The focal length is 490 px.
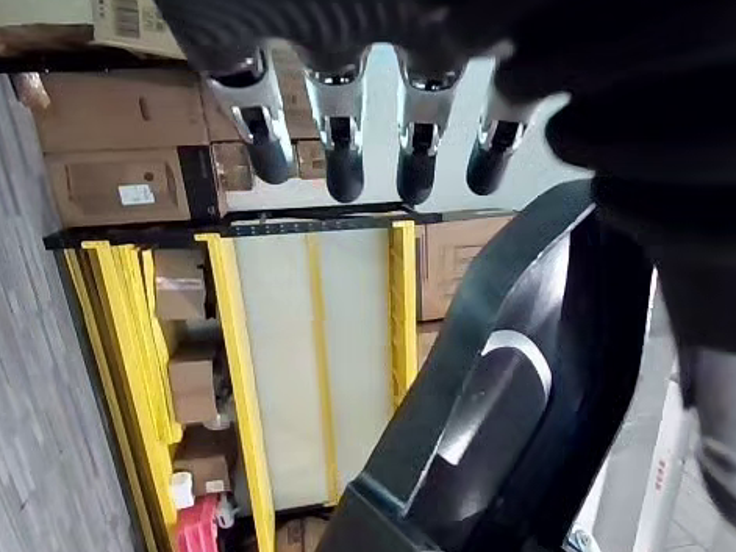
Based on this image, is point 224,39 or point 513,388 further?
point 513,388

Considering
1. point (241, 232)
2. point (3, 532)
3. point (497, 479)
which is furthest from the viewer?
point (241, 232)

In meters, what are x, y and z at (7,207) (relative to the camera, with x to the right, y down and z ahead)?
(-1.014, -0.189, 1.403)

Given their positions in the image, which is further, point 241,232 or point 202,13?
point 241,232

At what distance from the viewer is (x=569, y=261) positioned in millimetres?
183

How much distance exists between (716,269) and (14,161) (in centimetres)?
178.7

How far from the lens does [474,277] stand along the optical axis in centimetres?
16.7

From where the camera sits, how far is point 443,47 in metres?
0.083

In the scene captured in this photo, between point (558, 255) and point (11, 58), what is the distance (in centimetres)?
177.0

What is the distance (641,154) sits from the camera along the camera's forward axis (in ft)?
0.246

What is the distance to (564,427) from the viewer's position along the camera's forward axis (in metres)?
0.207

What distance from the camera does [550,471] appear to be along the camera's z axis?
20.4 cm

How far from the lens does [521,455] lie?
0.640ft

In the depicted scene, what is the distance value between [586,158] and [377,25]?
0.041 m

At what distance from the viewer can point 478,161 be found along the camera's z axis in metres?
0.164

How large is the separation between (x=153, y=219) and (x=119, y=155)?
0.739 ft

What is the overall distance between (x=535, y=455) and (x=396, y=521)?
3.48 inches

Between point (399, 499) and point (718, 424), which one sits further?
point (399, 499)

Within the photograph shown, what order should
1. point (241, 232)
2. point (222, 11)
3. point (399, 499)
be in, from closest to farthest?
point (222, 11) < point (399, 499) < point (241, 232)

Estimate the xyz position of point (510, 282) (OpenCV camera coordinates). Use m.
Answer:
(0.047, 0.002, 0.160)

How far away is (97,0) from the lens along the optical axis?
1.251 m

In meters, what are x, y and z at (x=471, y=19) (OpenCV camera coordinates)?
(0.015, -0.037, 0.075)

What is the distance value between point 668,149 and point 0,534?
1695 millimetres
